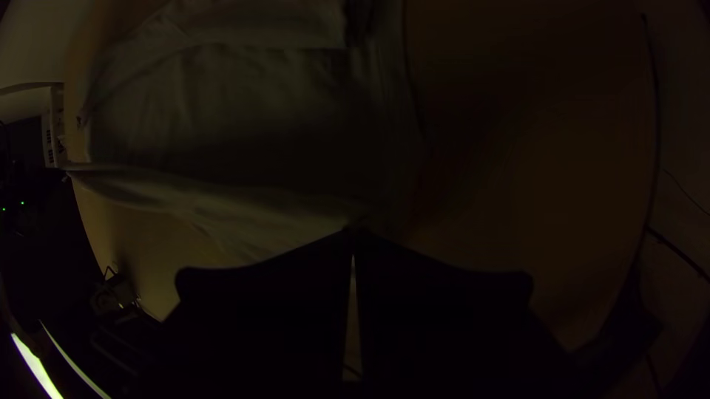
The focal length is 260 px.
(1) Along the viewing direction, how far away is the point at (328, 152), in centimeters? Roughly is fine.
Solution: 20 centimetres.
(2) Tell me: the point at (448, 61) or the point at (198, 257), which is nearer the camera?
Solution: The point at (448, 61).
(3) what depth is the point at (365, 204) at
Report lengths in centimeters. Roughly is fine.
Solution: 19 centimetres.
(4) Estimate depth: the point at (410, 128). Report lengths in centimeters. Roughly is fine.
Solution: 18 centimetres.
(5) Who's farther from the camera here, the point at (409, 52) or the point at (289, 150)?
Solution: The point at (289, 150).
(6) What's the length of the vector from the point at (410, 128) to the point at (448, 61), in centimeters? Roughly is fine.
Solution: 6 centimetres.
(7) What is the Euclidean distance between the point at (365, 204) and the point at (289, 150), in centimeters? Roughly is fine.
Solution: 8 centimetres.
